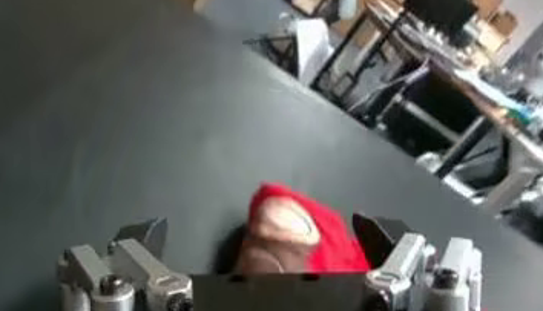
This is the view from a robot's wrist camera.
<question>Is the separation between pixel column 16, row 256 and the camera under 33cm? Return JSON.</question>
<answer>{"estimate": true}</answer>
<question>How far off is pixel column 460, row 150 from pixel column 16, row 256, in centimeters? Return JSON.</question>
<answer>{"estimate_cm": 252.4}</answer>
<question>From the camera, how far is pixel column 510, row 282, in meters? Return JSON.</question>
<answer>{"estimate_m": 0.540}</answer>
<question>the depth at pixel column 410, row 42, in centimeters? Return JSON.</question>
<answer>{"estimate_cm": 253.4}</answer>
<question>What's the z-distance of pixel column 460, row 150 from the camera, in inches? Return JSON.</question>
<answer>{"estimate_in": 98.8}</answer>
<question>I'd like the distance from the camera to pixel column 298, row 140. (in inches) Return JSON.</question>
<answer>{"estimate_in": 19.1}</answer>
